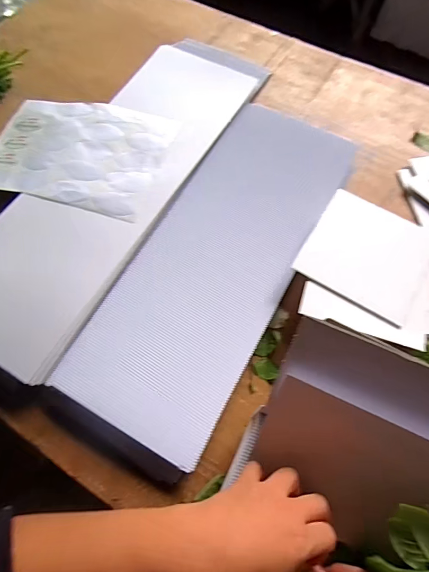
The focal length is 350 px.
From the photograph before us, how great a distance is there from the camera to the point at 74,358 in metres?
0.46

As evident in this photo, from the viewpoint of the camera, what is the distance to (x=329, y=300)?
469 millimetres

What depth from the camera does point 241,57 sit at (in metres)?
0.73

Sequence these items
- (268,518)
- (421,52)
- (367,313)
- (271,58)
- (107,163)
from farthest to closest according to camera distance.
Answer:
(421,52), (271,58), (107,163), (367,313), (268,518)

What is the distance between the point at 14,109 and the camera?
2.150ft

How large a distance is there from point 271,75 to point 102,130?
372 millimetres

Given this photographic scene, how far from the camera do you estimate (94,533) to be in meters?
0.21

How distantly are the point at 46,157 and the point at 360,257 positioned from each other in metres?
0.53

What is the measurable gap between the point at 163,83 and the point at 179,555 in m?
0.69

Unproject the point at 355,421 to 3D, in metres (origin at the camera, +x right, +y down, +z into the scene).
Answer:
(0.131, 0.126, 0.329)

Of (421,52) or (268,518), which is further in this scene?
(421,52)

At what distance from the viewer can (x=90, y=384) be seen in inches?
17.76

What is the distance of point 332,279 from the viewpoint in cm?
48.6

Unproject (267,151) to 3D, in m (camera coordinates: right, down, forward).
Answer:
(0.090, -0.229, 0.603)

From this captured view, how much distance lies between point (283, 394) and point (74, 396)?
0.870ft

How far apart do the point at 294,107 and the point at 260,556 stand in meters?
0.71

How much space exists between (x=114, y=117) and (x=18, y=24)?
15.75 inches

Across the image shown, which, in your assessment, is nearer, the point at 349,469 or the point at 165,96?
the point at 349,469

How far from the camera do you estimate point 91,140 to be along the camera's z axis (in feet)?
1.95

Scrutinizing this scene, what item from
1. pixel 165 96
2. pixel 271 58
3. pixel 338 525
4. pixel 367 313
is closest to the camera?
pixel 338 525

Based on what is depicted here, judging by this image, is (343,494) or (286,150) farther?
(286,150)

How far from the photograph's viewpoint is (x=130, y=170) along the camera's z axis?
1.867 ft

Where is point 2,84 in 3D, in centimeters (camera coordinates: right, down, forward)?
(-40.8, -38.8, 66.8)
